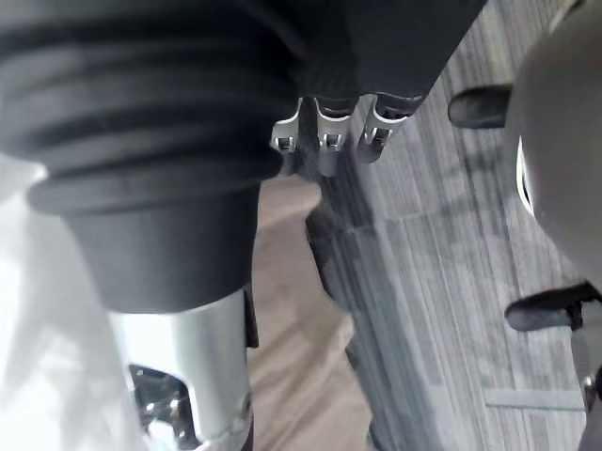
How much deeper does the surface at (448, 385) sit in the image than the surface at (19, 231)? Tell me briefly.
Around 50.7 cm, I think.
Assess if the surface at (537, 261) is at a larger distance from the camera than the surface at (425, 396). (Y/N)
N
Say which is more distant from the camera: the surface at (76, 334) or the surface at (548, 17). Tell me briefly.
It's the surface at (548, 17).
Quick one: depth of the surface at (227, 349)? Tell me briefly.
Its depth is about 6.8 cm.
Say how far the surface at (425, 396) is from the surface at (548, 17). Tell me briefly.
Around 81.0 cm.
